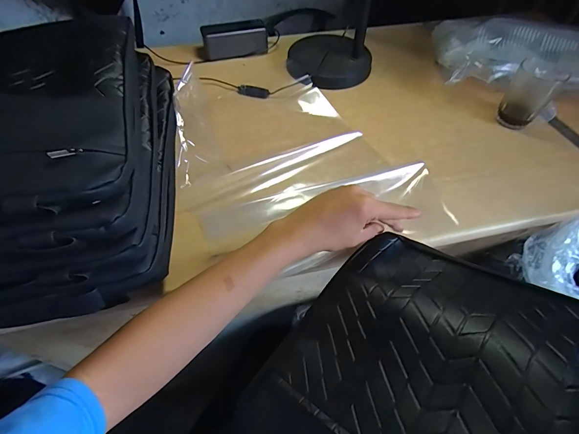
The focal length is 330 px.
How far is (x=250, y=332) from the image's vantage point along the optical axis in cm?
58.8

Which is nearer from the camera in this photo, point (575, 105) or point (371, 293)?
point (371, 293)

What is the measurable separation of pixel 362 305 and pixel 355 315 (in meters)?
0.012

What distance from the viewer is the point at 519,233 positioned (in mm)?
529

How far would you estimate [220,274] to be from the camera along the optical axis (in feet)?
1.058

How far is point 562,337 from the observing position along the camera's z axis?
23.9 centimetres

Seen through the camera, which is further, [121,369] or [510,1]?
[510,1]

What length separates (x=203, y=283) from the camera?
31.8 centimetres

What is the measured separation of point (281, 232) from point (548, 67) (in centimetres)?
57.4

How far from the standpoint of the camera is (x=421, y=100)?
60.6 cm

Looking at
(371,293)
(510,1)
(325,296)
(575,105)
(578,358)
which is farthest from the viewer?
(510,1)

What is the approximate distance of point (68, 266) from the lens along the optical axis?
273 millimetres

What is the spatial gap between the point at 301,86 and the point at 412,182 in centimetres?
28.4

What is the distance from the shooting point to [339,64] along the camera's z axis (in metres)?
0.620

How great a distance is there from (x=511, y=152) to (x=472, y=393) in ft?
1.422

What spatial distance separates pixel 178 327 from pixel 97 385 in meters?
0.075

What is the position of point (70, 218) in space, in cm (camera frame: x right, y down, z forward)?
(-18.1, 0.1, 27.0)

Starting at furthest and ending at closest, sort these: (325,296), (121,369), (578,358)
1. (325,296)
2. (121,369)
3. (578,358)

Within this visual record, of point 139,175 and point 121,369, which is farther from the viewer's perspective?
point 139,175

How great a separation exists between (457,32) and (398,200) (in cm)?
45.0

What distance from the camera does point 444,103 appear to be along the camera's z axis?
1.970ft

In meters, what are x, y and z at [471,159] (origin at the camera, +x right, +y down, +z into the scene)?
(0.286, -0.090, 0.512)

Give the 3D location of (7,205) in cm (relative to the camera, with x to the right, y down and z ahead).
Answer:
(-22.3, -0.9, 25.8)
